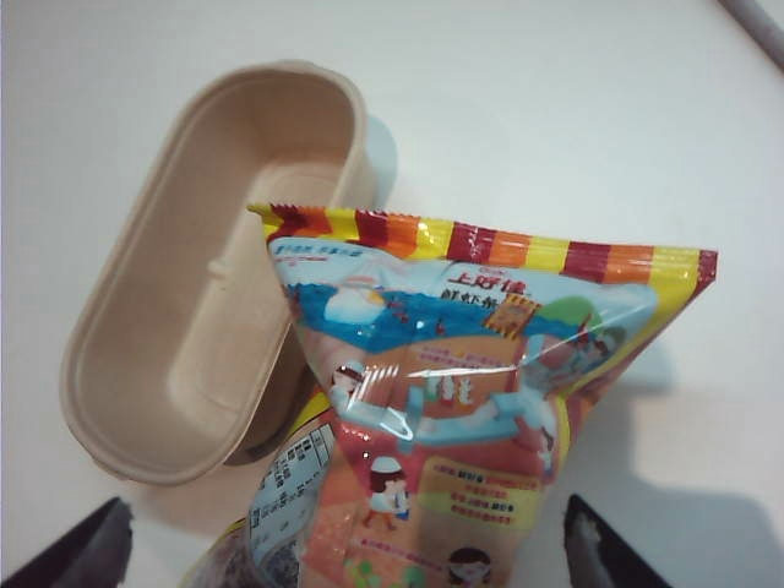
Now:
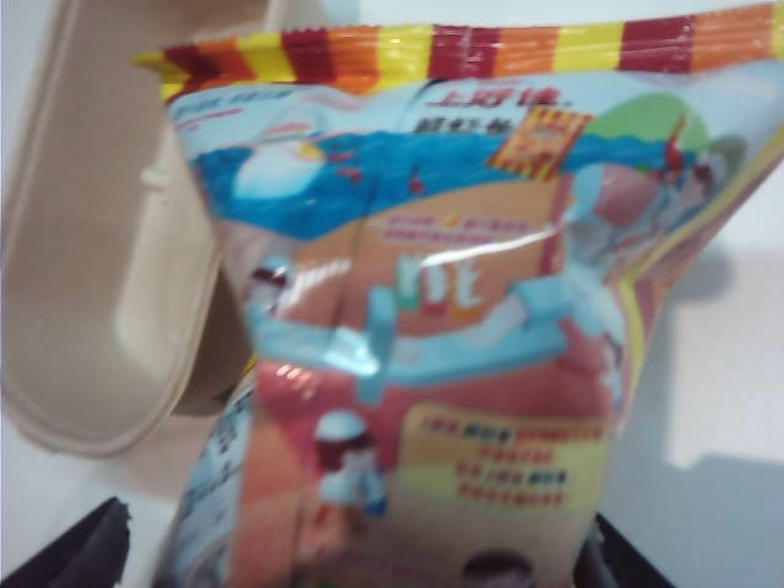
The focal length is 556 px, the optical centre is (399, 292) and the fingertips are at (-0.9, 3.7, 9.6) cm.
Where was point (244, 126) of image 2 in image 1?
[330, 271]
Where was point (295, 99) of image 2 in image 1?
[365, 260]
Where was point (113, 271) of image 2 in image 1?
[172, 338]
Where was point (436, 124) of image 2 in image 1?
[454, 294]
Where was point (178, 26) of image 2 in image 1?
[252, 159]
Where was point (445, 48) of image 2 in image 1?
[460, 237]
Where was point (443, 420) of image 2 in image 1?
[446, 467]
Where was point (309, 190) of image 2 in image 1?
[375, 323]
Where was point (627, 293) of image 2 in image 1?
[560, 405]
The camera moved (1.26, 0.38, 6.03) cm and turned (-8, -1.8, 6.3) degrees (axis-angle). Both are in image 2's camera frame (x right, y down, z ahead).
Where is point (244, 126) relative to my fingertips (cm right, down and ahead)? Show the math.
In image 1: (330, 271)
Lens distortion: small
Corrected for the turn = (330, 271) rotated by (8, 1.8, -6.3) degrees = (341, 200)
Parallax in x = 341 − 244 = 97 px
Pixels from centre = 341 − 399 = -58 px
Depth = (focal length × move right − pixels from centre × move ahead) / parallax = (556 × 1.26 − (-58) × 6.03) / 97 = (700.56 − (-349.74)) / 97 = 1050.3 / 97 = 10.8 cm
Right of the camera = (x − centre x) × depth / focal length = (244 − 399) × 10.8 / 556 = -3.0 cm
Down from the camera = (y − centre y) × depth / focal length = (126 − 292) × 10.8 / 556 = -3.2 cm
Offset = (right, down, depth) − fingertips = (-3.0, -3.2, 10.8) − (-0.9, 3.7, 9.6) = (-2.1, -6.9, 1.2) cm
If I closed now, would that point be between the fingertips? no
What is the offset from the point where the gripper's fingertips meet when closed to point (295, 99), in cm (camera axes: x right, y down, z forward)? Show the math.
In image 1: (365, 260)
Lens distortion: small
Corrected for the turn = (365, 260) rotated by (8, 1.8, -6.3) degrees = (374, 184)
Parallax in y = 184 − 99 = 85 px
Pixels from centre = 184 − 292 = -108 px
Depth = (focal length × move down − pixels from centre × move ahead) / parallax = (556 × 0.38 − (-108) × 6.03) / 85 = (211.28 − (-651.24)) / 85 = 862.52 / 85 = 10.1 cm
Right of the camera = (x − centre x) × depth / focal length = (295 − 399) × 10.1 / 556 = -1.9 cm
Down from the camera = (y − centre y) × depth / focal length = (99 − 292) × 10.1 / 556 = -3.5 cm
Offset = (right, down, depth) − fingertips = (-1.9, -3.5, 10.1) − (-0.9, 3.7, 9.6) = (-1.0, -7.2, 0.5) cm
If I closed now, would that point be between the fingertips? no
